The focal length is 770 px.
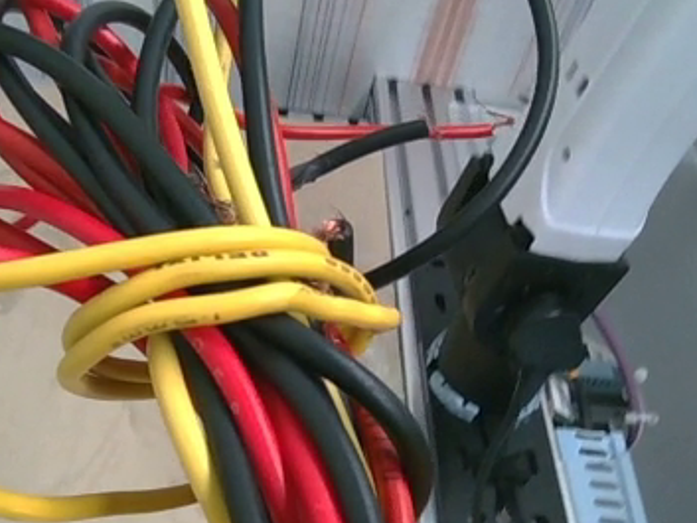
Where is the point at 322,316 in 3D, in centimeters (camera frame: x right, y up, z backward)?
(-0.2, -0.5, -7.3)

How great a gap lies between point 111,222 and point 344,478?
3.5cm

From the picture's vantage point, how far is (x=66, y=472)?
0.379 meters

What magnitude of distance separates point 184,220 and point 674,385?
496 millimetres

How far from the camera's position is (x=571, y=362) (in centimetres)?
37.3

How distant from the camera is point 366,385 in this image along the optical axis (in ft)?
0.228

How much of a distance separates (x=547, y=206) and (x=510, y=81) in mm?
393

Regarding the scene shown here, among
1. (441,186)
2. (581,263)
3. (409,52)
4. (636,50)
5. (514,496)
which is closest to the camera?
(636,50)

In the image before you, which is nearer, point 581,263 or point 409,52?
point 581,263

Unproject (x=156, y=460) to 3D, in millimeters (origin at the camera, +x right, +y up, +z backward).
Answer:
(-100, -104, -393)

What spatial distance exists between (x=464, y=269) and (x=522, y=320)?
0.127 ft

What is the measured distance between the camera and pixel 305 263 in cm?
7.2

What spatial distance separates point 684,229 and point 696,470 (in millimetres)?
226

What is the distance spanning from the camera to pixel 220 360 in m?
0.067

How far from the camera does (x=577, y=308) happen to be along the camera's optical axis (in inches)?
14.12

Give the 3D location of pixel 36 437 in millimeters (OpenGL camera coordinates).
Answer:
(-161, -91, -388)

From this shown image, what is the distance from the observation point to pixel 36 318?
0.438 m

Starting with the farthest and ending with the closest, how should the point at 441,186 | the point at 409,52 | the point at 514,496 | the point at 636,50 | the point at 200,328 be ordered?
1. the point at 409,52
2. the point at 441,186
3. the point at 514,496
4. the point at 636,50
5. the point at 200,328

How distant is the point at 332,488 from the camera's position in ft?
0.210

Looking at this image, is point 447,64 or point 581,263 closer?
point 581,263

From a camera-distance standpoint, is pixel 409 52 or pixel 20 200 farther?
pixel 409 52

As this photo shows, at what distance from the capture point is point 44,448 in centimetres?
38.5

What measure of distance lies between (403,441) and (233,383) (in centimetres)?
1.8
